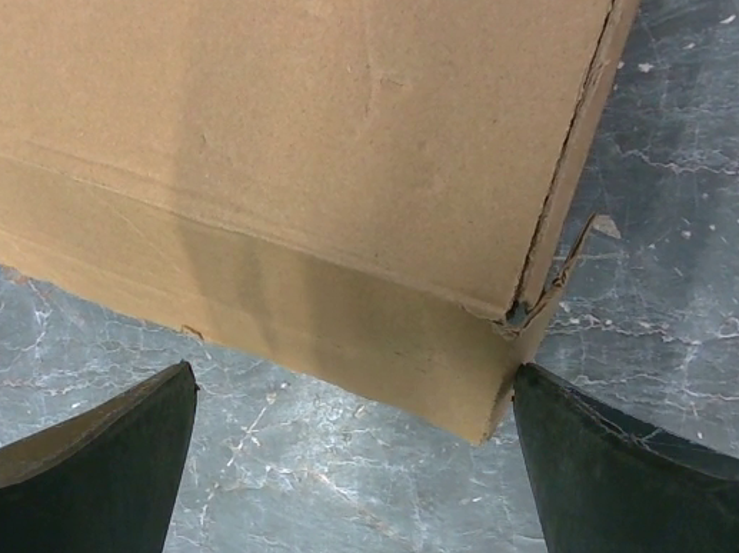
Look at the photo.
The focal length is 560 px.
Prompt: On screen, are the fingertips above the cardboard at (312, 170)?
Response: No.

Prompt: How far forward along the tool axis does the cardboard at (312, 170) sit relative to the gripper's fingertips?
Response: 2.8cm in the pointing direction.

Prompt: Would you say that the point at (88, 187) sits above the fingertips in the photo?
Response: Yes.

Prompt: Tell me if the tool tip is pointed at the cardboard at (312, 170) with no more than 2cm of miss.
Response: No

